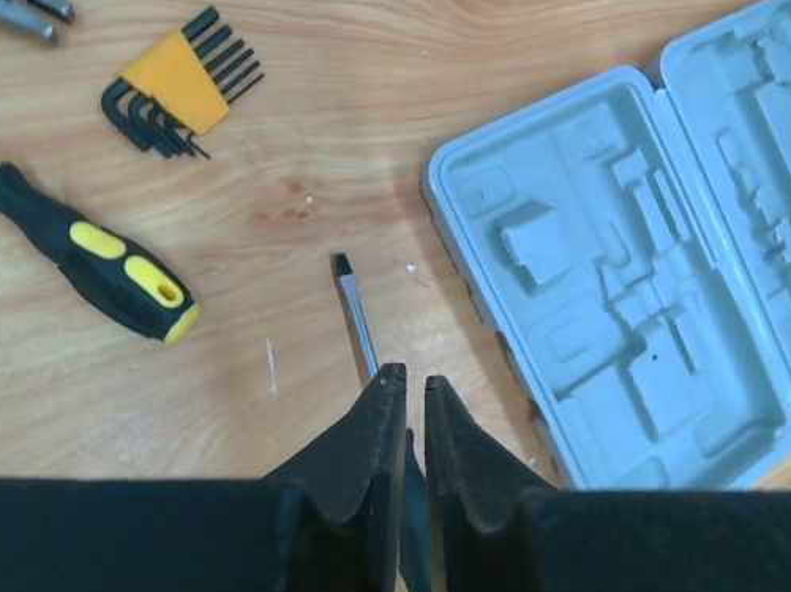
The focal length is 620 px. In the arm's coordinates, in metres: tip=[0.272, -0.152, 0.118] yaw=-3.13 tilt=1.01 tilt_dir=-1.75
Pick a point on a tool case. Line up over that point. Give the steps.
Tool case: pixel (678, 237)
Spot straight below the gripper: (336, 377)
Gap right in the image ≈ 0.158 m
Gap up in the image ≈ 0.069 m
Image right, in the arm's axes = (cos(yaw), sin(yaw)) = (cos(-3.13), sin(-3.13)) = (-1.000, -0.012)
Image up, in the arm's axes = (-sin(yaw), cos(yaw)) = (0.012, -1.000)
Move = gap right × image right + gap up × image up = 0.158 × (-1.000, -0.012) + 0.069 × (0.012, -1.000) = (-0.157, -0.071) m
Target = tip + move = (0.272, -0.152) + (-0.157, -0.071) = (0.115, -0.223) m
Distance to move = √((-0.157)² + (-0.071)²) = 0.172 m
Already lined up (within 0.02 m)? 0.172 ≥ 0.02, so no
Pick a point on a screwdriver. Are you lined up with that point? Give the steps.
Screwdriver: pixel (119, 277)
Spot straight below the gripper: (336, 377)
Gap right in the image ≈ -0.080 m
Gap up in the image ≈ 0.032 m
Image right, in the arm's axes = (cos(yaw), sin(yaw)) = (cos(-3.13), sin(-3.13)) = (-1.000, -0.012)
Image up, in the arm's axes = (-sin(yaw), cos(yaw)) = (0.012, -1.000)
Move = gap right × image right + gap up × image up = -0.080 × (-1.000, -0.012) + 0.032 × (0.012, -1.000) = (0.080, -0.031) m
Target = tip + move = (0.272, -0.152) + (0.080, -0.031) = (0.352, -0.183) m
Distance to move = √(0.080² + (-0.031)²) = 0.086 m
Lined up (within 0.02 m)? 0.086 ≥ 0.02, so no
